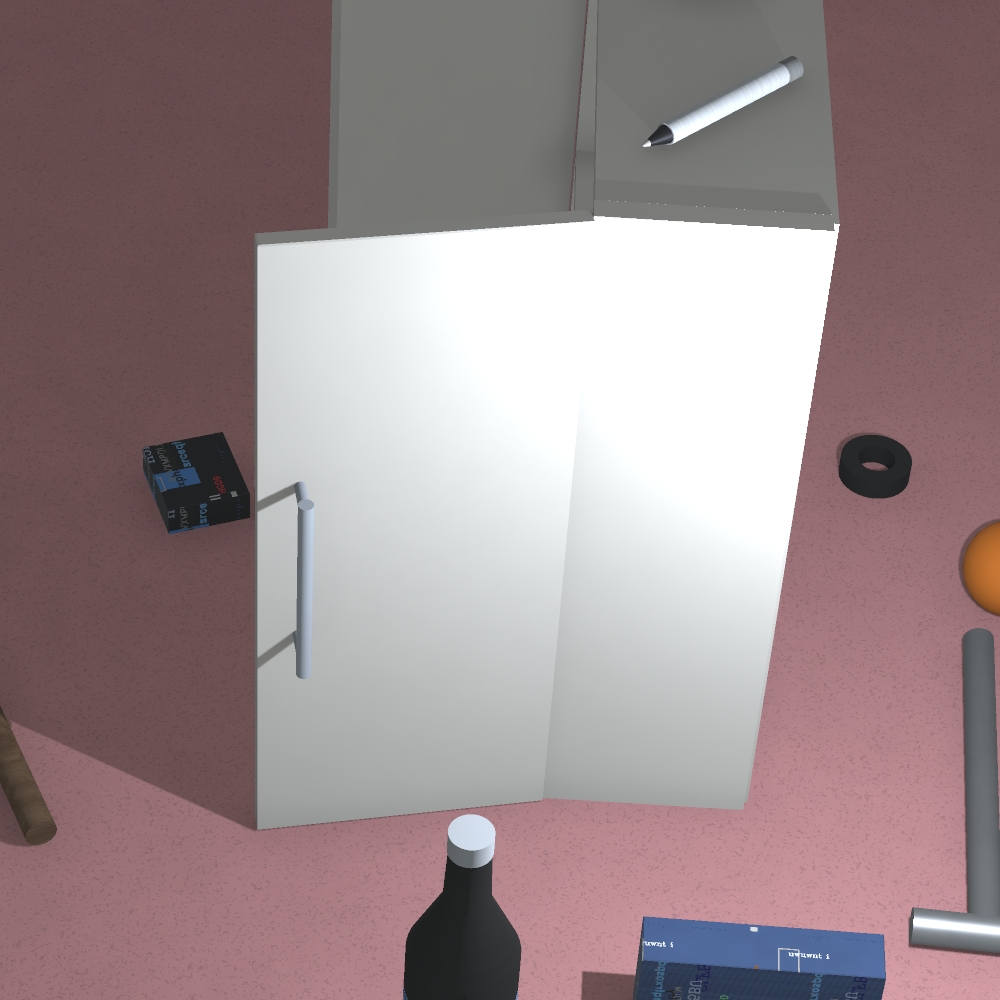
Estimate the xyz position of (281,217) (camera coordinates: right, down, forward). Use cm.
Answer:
(-20.4, -26.3, 289.6)

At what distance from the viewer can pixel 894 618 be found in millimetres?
2546

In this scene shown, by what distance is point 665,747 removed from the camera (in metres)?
2.34

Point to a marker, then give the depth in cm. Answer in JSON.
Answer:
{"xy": [726, 102], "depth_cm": 208.0}

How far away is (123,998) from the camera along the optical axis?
7.282ft

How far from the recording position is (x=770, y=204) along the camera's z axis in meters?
2.02

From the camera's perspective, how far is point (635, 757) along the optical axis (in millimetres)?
2347

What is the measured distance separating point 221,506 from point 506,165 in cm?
37.0

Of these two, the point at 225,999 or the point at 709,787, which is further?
the point at 709,787

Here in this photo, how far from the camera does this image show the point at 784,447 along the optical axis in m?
2.13

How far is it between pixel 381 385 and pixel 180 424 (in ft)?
2.12

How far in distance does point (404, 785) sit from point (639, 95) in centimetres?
56.5

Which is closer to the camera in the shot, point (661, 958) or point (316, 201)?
point (661, 958)

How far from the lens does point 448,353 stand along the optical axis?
2.05 meters

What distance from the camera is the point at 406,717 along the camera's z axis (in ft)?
7.50

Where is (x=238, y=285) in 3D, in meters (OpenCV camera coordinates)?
(-0.237, -0.195, 2.819)

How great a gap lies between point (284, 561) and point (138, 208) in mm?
826

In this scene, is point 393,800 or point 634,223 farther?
point 393,800
